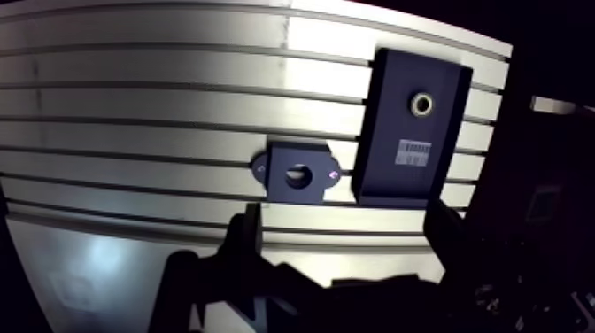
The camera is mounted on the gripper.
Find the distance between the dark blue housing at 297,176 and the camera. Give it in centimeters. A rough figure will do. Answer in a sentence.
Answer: The dark blue housing at 297,176 lies at roughly 46 centimeters from the camera.
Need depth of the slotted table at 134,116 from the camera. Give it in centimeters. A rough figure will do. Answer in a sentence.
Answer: The slotted table at 134,116 lies at roughly 41 centimeters from the camera.
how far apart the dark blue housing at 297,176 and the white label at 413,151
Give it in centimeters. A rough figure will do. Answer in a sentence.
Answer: The distance of the dark blue housing at 297,176 from the white label at 413,151 is about 16 centimeters.
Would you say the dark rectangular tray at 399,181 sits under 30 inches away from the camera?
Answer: Yes
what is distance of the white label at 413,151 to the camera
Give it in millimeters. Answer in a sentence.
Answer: The z-distance from the camera to the white label at 413,151 is 446 millimeters.
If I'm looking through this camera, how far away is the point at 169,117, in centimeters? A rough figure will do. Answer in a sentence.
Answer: From the lens, the point at 169,117 is about 41 centimeters away.
